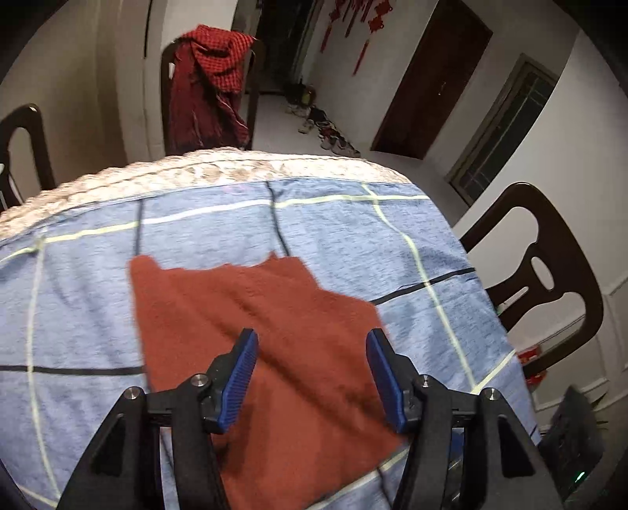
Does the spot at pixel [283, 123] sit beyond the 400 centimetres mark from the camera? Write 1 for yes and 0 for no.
0
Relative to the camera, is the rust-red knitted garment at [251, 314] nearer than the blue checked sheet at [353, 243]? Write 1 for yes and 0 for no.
1
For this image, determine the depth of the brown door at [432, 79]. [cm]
The depth is 150.8 centimetres.
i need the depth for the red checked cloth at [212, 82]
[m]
It's about 0.596 metres away.
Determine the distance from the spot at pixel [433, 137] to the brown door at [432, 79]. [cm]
Looks like 80.9 centimetres.
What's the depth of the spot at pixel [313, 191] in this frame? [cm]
It's 32.8 centimetres away.
